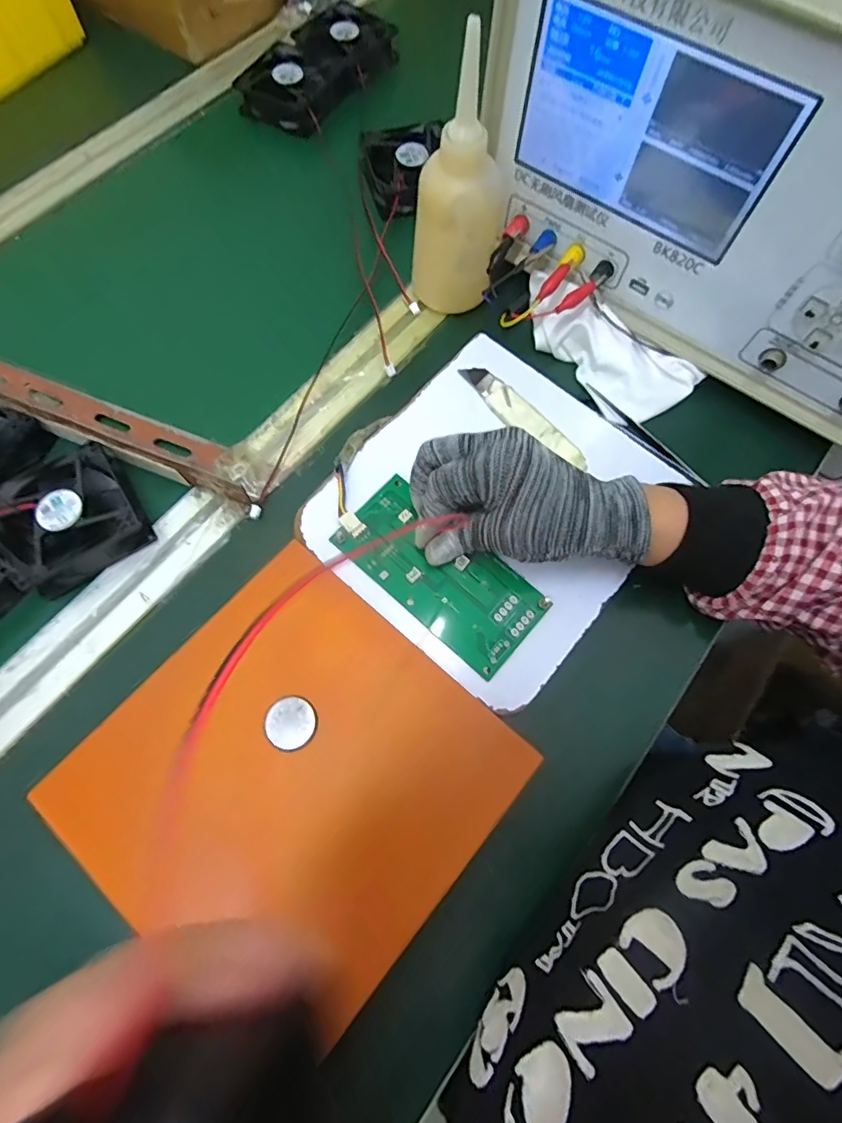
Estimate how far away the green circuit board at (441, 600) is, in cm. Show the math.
Edges: (356, 510), (518, 647)
Real size ≈ 13.5 cm
Size in pixels = √((518 - 356)² + (647 - 510)²) = 212 px
Focal length ≈ 500 px
Depth = focal length · real size / size in pixels = 500 · 13.5 / 212 = 31.8 cm
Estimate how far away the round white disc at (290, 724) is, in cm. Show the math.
Edges: (290, 696), (290, 753)
Real size ≈ 3.3 cm
Size in pixels = 753 - 696 = 57 px
Depth = focal length · real size / size in pixels = 500 · 3.3 / 57 = 28.9 cm
